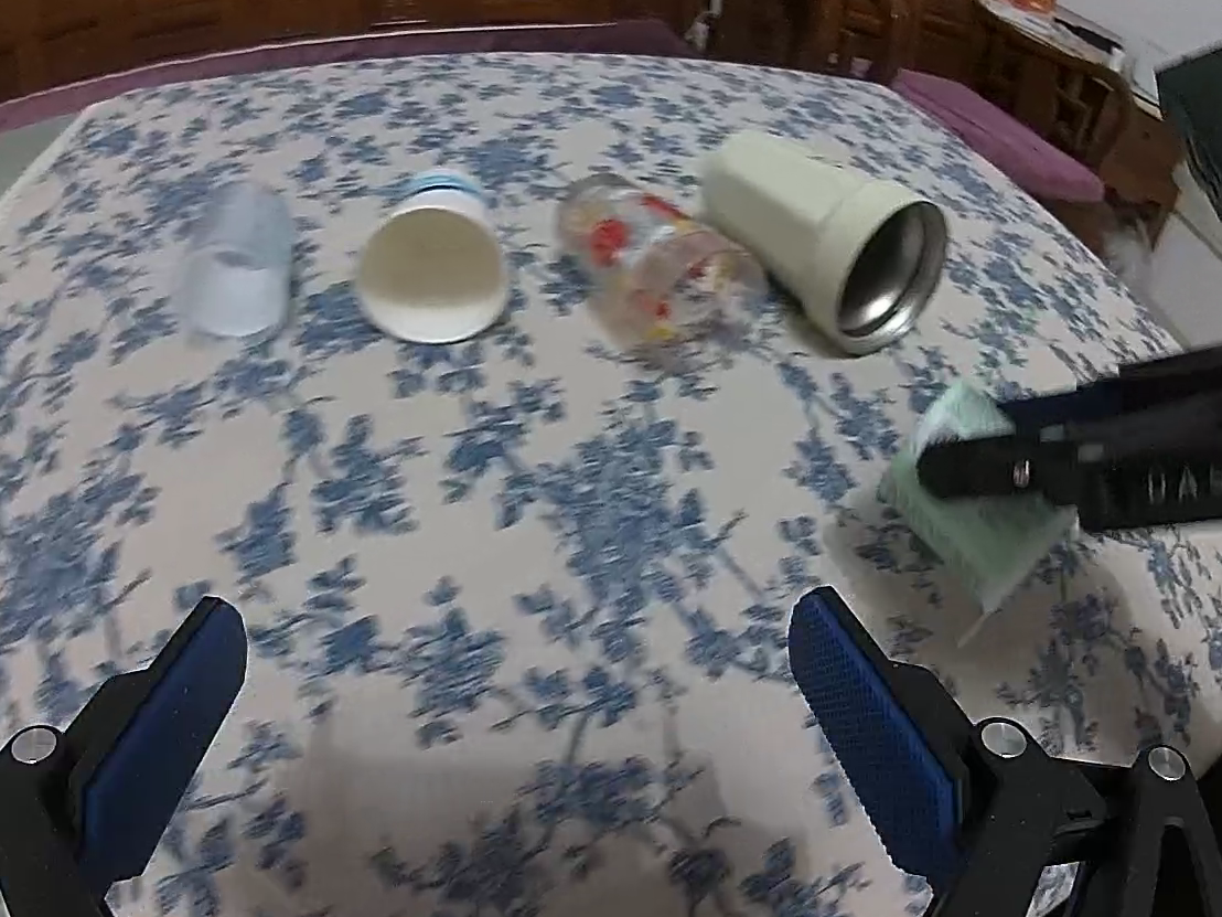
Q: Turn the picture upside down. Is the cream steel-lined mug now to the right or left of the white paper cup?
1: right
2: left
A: 2
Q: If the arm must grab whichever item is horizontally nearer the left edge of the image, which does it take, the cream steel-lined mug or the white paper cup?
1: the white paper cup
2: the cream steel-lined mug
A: 1
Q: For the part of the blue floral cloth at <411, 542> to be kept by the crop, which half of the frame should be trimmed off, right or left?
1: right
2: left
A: 1
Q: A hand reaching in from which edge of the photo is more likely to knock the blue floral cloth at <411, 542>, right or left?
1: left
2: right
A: 1
